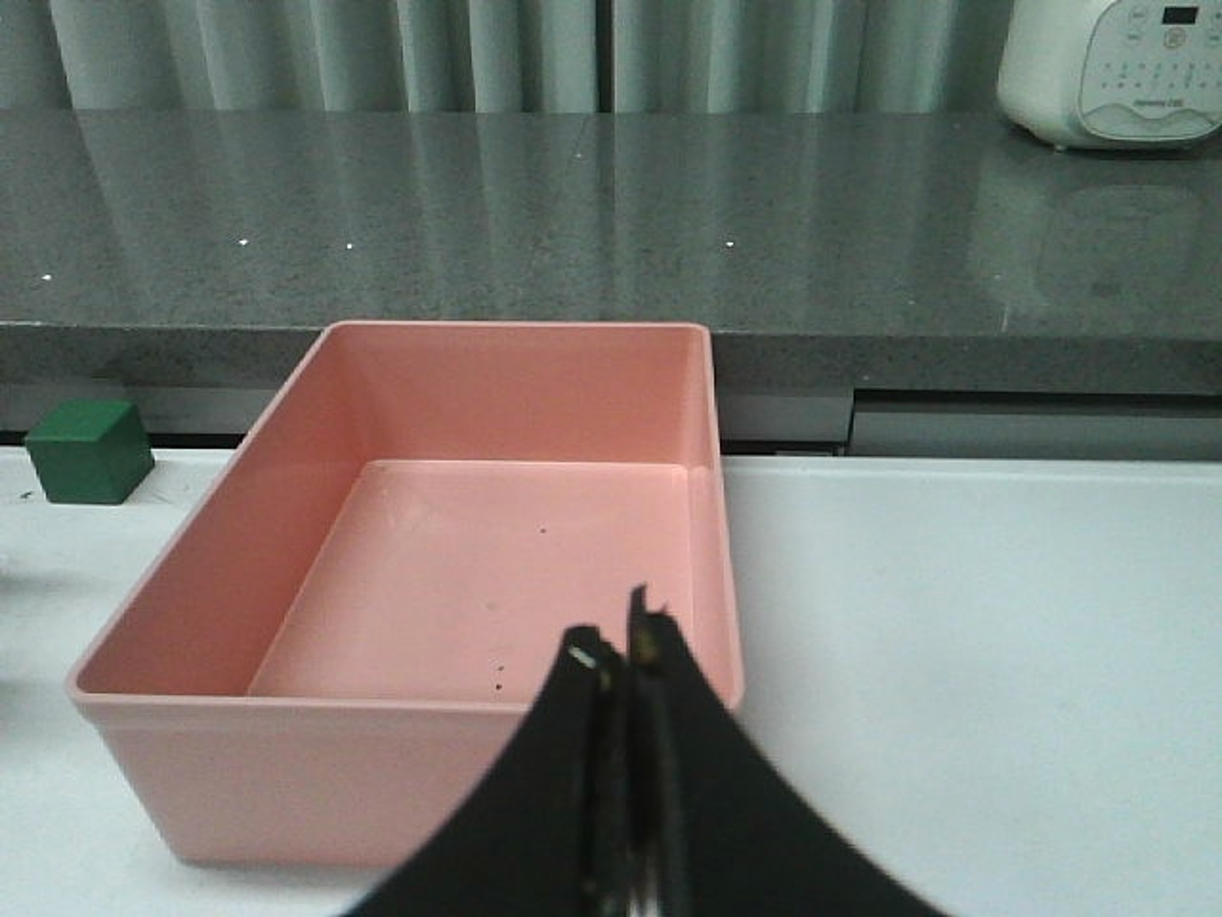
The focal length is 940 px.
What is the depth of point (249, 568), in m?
0.47
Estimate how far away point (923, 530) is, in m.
0.57
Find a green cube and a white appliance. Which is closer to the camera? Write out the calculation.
Green cube: at (90, 453), depth ≈ 58.3 cm
White appliance: at (1096, 71), depth ≈ 88.3 cm
Compare the depths: 58.3 < 88.3
Answer: green cube
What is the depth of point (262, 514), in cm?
48.1
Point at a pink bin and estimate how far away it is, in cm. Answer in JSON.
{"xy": [451, 491], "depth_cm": 60.4}
